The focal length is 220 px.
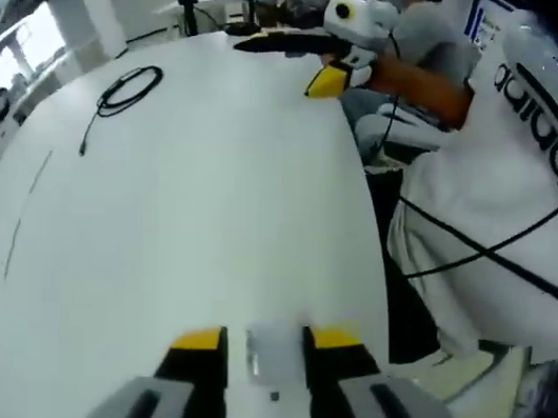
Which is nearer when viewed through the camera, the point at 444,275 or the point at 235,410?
the point at 235,410

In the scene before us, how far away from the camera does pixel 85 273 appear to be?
17.0 cm

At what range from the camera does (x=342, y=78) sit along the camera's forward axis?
0.189 m

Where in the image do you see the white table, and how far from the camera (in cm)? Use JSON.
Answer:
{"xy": [184, 215], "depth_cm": 20.9}

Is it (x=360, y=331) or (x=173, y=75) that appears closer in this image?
(x=360, y=331)

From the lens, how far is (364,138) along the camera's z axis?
0.431 metres

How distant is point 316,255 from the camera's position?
19.4cm

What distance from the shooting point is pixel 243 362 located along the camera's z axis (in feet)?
0.479

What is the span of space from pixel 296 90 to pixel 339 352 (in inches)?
13.69

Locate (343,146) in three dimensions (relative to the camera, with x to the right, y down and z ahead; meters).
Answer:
(0.080, -0.077, 0.259)

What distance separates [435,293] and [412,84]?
306 millimetres

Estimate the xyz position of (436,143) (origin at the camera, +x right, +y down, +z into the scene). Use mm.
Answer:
(373, -160, 410)

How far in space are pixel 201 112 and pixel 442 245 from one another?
1.274 ft

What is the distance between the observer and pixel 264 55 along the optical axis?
1.286ft

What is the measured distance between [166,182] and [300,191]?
0.149 meters

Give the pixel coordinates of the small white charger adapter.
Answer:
(275, 353)

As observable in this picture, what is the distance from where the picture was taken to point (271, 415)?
122mm

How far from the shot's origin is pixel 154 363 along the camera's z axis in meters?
0.136

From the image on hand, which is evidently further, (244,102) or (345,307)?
(244,102)
